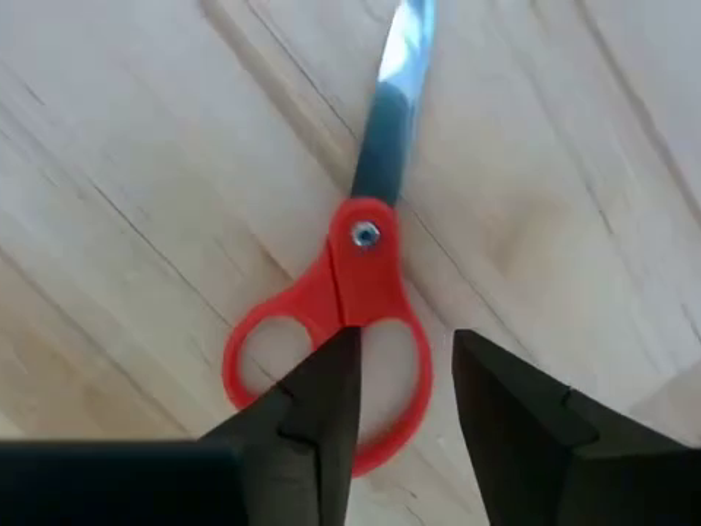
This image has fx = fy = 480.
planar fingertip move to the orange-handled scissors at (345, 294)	1.5 cm to the left / 0.8 cm up
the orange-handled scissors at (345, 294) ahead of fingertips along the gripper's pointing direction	1.2 cm
